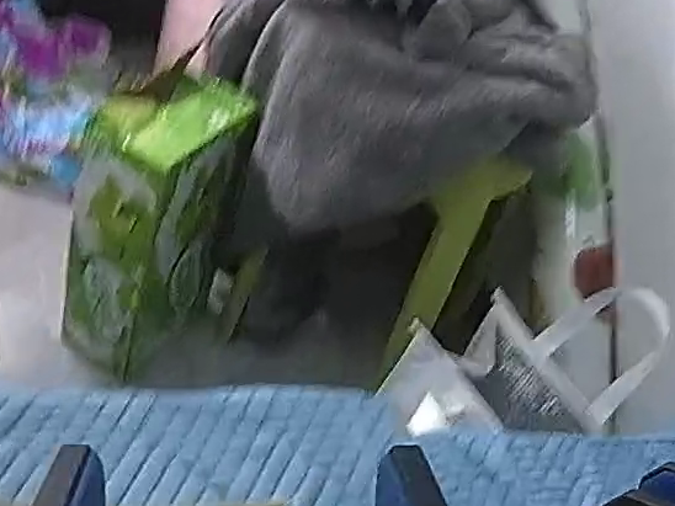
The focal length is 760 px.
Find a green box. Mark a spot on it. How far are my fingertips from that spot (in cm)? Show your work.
Where the fingertips would meet: pixel (236, 469), depth ≈ 13.1 cm
Green box: pixel (155, 185), depth ≈ 74.8 cm
Ahead = object depth - fingertip depth = 74.8 - 13.1 = 61.7 cm
Right of the fingertips ≈ -8.1 cm
Down from the fingertips ≈ -12.1 cm
Total distance = sqrt(ahead^2 + right^2 + down^2) = sqrt(61.7^2 + (-8.1)^2 + (-12.1)^2) = 63.4 cm
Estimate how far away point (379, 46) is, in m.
0.694
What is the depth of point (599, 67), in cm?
87.2
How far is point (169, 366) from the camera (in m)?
0.991
